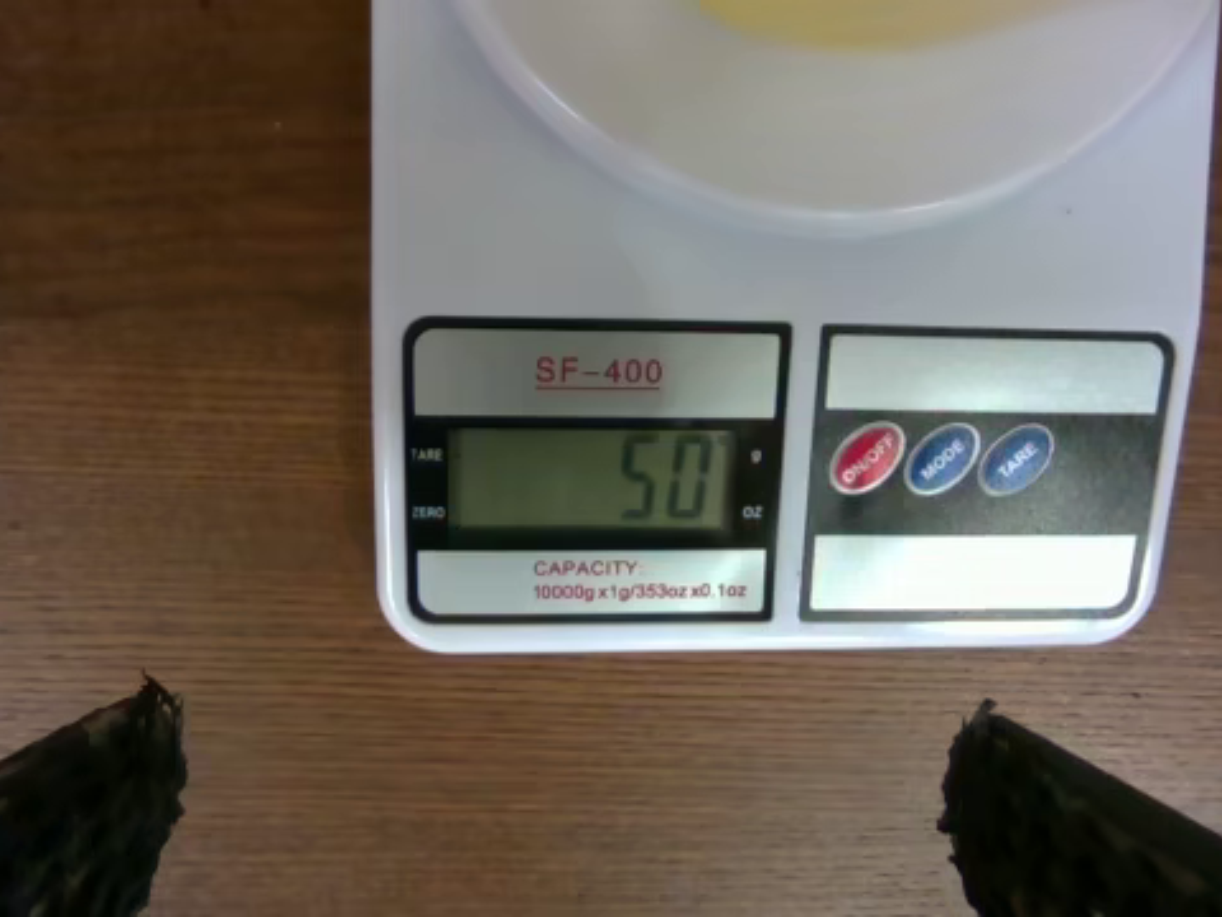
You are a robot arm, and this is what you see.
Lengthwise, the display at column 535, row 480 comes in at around 5.1 cm.
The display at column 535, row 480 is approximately 1.7 cm in width.
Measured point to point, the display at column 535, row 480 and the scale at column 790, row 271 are 5.9 cm apart.
